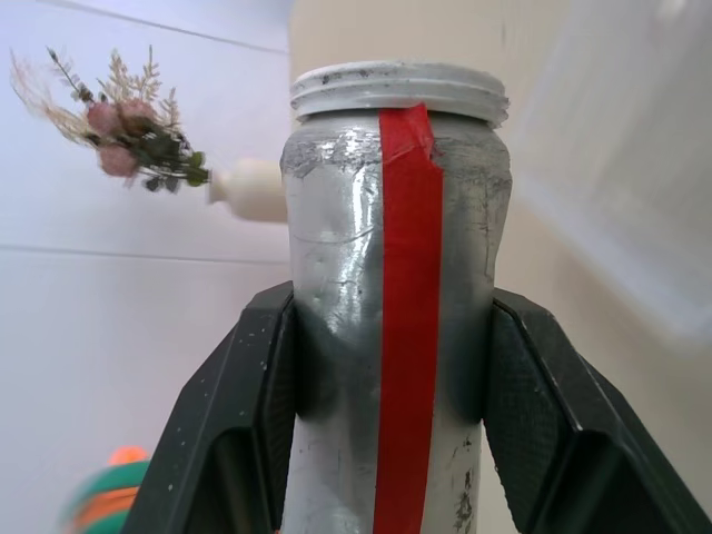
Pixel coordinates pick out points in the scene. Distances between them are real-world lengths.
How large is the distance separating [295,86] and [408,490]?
0.076 m

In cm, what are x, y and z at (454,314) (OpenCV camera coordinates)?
(1.7, 0.8, 7.5)

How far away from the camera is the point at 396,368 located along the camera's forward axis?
0.073m

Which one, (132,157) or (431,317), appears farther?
(132,157)

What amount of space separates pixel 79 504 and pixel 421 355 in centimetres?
43.8

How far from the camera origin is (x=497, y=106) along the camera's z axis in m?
0.079

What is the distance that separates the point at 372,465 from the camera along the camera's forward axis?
78 millimetres

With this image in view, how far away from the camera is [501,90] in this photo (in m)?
0.078

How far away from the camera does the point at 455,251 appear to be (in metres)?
0.073

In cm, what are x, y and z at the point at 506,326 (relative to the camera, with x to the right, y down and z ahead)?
(2.7, 1.0, 7.7)

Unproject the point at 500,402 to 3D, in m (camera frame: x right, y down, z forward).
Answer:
(0.026, 0.024, 0.079)

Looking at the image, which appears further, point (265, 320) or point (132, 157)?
point (132, 157)

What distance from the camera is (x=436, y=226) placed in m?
0.071

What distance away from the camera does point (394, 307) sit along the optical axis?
2.83 inches

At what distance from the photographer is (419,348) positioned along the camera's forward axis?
73 millimetres

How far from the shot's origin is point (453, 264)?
0.073 m

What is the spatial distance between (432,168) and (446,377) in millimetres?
36

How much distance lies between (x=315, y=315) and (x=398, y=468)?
1.22 inches

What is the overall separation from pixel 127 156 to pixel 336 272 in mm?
518

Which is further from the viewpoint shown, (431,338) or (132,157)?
(132,157)
